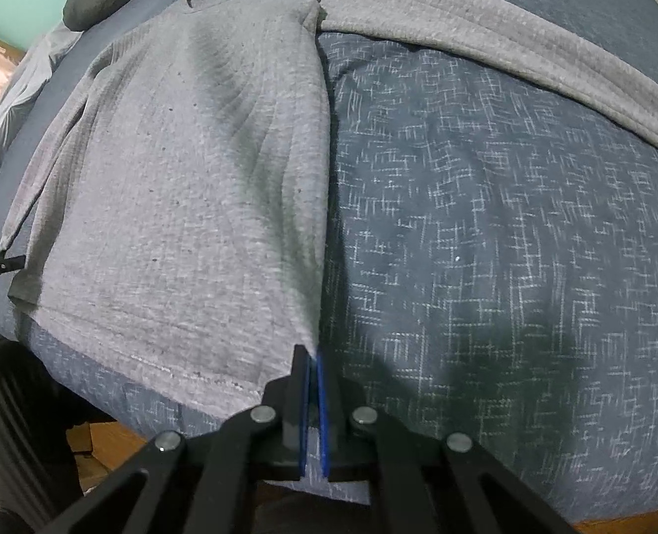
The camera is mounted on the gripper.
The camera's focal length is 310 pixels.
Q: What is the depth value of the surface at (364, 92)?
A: 0.215 meters
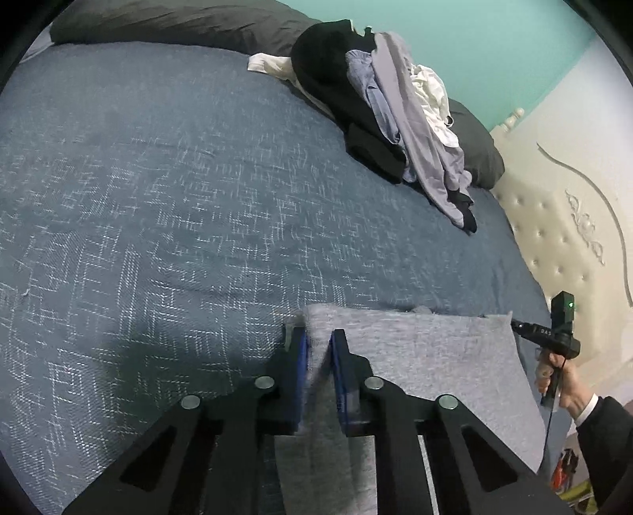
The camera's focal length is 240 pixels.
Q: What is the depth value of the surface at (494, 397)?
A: 0.208 meters
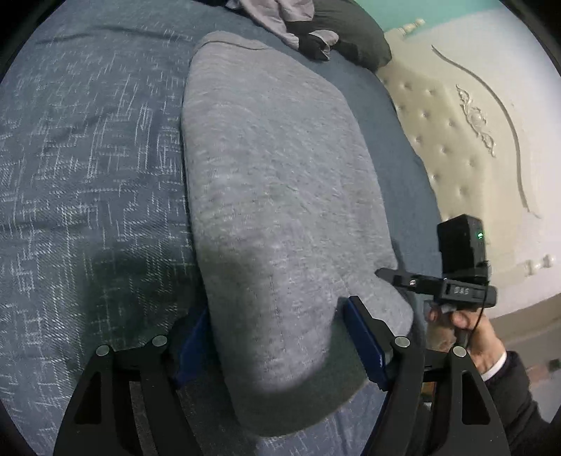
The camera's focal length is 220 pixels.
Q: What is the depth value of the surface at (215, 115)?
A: 0.107 meters
